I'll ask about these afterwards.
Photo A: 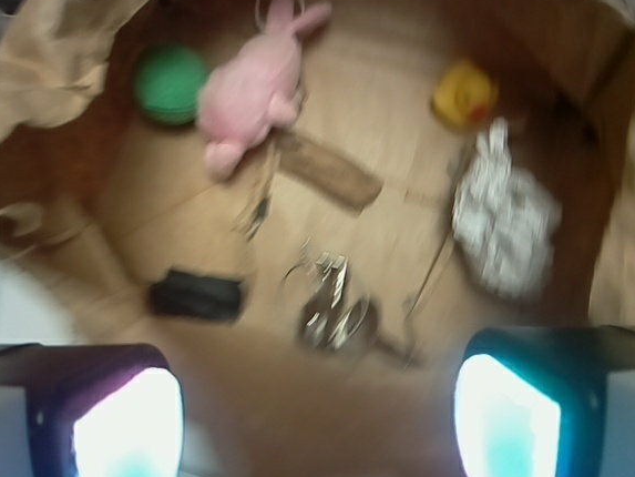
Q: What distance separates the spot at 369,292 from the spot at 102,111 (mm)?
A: About 183mm
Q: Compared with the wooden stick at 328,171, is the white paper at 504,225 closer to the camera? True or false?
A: True
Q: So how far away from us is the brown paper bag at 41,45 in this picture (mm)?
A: About 112mm
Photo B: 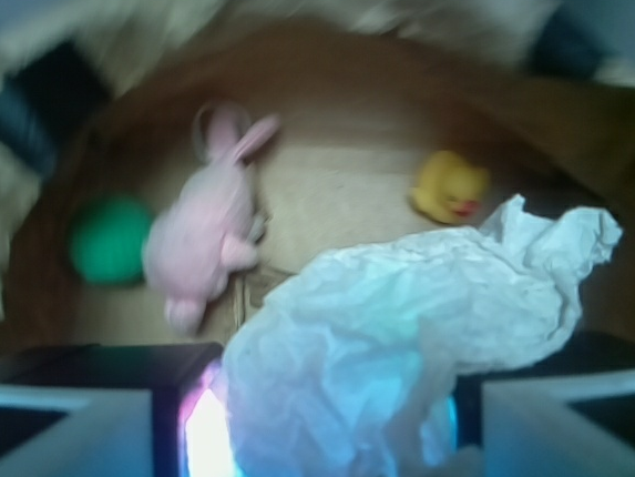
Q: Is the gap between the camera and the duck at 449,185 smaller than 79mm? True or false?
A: False
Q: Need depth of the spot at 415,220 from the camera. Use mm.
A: About 188mm
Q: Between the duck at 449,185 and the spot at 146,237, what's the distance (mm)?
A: About 137mm
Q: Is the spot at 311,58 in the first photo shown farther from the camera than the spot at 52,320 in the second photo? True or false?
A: True
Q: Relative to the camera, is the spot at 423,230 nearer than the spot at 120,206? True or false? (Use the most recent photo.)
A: False
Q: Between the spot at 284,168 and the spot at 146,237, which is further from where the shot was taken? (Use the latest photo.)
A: The spot at 284,168
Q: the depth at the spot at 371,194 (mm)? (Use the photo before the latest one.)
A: About 206mm
